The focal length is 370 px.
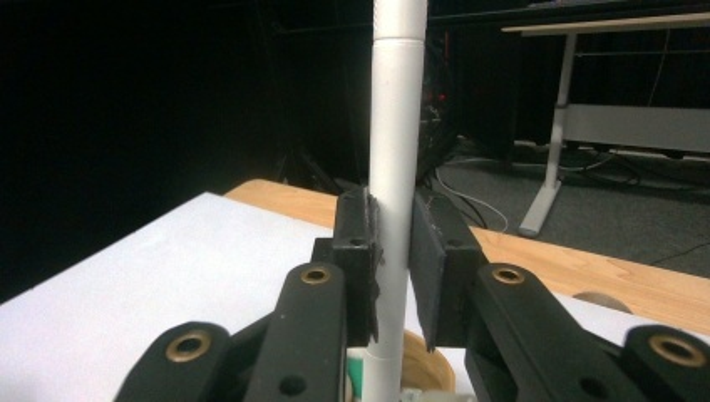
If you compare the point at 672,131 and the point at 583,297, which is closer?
the point at 583,297

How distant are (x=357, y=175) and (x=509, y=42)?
831mm

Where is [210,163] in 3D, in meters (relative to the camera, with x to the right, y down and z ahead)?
(-0.452, -0.117, 1.141)

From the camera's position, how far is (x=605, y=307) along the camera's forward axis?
302mm

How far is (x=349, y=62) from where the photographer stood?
4.686 ft

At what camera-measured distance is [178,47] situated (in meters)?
0.980

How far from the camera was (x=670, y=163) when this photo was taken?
1.680 m

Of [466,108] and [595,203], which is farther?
[466,108]

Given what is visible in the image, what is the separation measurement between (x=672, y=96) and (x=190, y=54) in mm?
1685

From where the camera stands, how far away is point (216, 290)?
0.384 metres

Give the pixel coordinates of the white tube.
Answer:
[394, 168]

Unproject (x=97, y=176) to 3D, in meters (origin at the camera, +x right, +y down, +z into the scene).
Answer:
(-0.591, -0.055, 0.833)

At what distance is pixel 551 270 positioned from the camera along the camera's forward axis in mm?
373

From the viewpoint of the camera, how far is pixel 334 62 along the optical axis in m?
1.440

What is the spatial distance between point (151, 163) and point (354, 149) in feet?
2.839

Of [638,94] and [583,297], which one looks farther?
[638,94]

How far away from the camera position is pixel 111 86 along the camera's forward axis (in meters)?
0.836

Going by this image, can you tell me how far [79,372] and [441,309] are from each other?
14.57 inches
